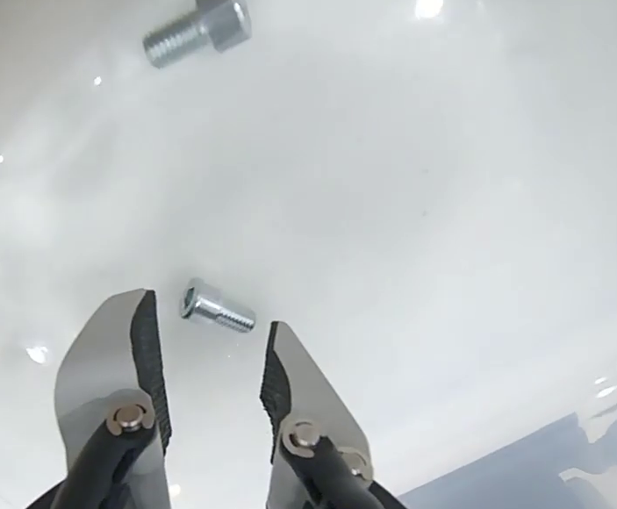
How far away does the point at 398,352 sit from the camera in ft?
0.506

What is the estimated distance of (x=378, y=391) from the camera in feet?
0.533

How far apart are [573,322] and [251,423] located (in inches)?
4.75

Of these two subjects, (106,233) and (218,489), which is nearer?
(106,233)

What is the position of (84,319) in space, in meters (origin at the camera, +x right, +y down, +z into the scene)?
(-0.067, 0.018, 0.116)

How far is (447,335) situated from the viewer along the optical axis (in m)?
0.155

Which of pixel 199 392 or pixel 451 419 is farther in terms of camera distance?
pixel 451 419

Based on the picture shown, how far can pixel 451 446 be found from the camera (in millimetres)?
193

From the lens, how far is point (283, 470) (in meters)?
0.078

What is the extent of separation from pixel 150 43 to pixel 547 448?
217mm

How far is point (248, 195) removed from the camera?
0.112 m

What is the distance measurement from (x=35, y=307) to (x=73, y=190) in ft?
0.132

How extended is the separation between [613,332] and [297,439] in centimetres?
14.6

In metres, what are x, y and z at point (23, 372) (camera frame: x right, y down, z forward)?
(-0.095, 0.038, 0.120)

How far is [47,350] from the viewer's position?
11.9cm

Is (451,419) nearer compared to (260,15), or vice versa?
(260,15)

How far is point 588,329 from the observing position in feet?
0.556
